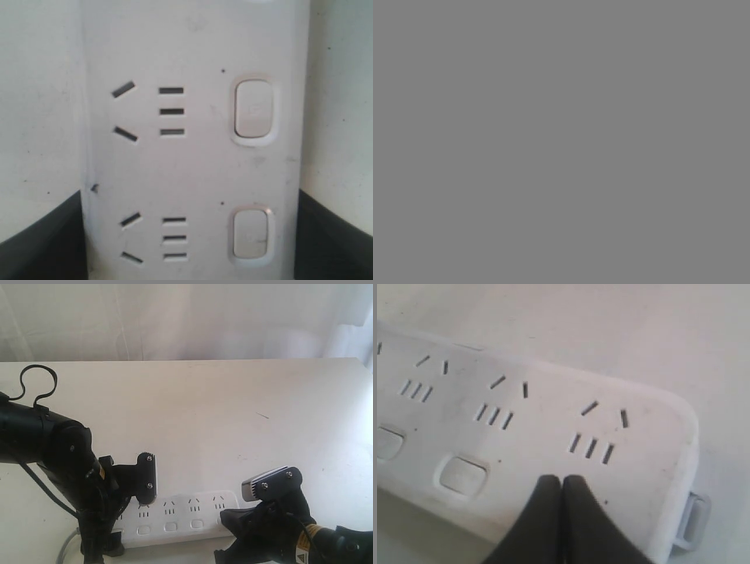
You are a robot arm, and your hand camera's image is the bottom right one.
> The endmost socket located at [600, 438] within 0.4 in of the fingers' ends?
Nope
